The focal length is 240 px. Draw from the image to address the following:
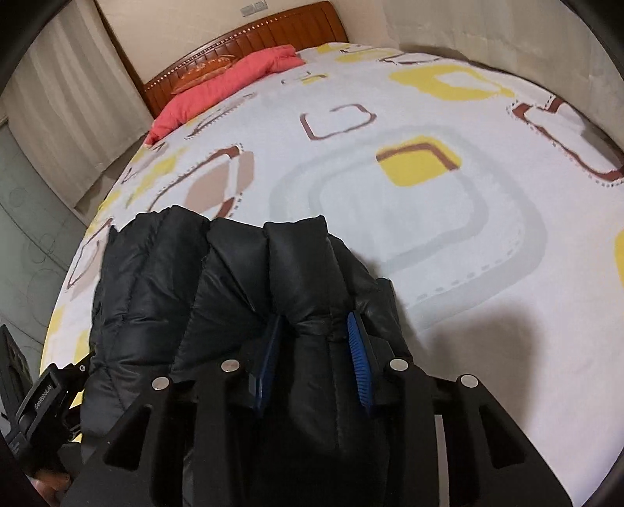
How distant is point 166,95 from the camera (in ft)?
3.466

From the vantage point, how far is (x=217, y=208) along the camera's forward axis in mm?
284

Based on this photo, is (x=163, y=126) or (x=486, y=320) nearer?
(x=486, y=320)

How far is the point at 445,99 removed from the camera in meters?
0.278

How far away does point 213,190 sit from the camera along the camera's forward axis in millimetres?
315

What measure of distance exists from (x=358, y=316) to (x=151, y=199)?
510 mm

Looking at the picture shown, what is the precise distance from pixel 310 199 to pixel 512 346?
210 millimetres

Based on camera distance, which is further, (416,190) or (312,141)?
(312,141)

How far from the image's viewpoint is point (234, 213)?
0.262 metres

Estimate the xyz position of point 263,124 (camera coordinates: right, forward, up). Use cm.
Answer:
(-10.4, 40.5, 26.9)

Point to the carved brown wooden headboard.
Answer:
(249,42)

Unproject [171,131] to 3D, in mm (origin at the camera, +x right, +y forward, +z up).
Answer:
(-718, 897, 649)

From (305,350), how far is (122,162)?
2.115 m

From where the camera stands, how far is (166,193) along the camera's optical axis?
394mm

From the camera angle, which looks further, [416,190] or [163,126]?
[163,126]

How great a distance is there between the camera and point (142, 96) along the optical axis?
0.991m

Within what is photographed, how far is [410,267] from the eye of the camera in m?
0.156

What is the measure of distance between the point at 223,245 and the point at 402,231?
0.421 feet
